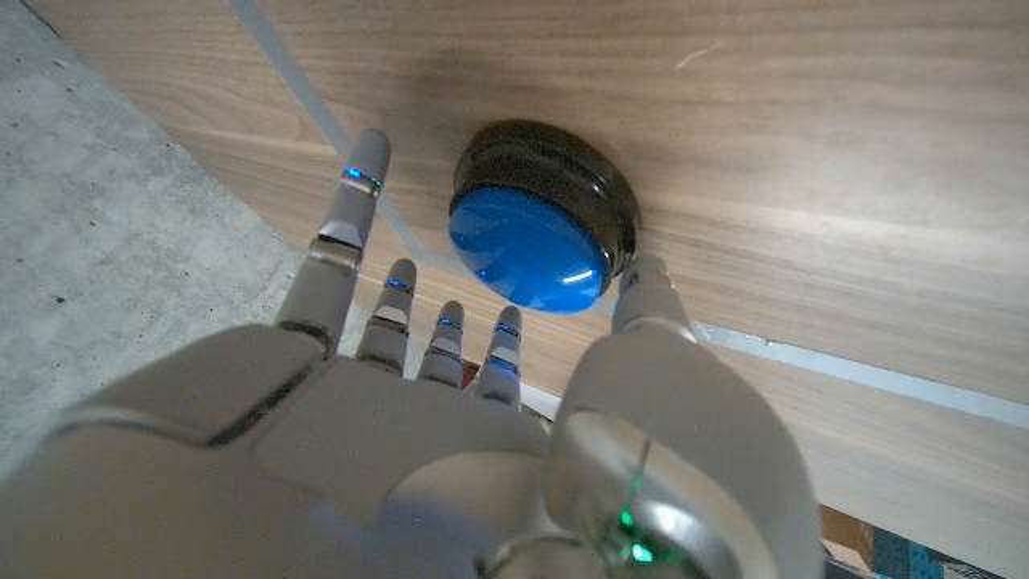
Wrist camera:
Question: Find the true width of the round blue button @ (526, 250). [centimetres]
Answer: 6.6

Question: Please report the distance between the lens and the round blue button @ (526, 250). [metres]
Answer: 0.141

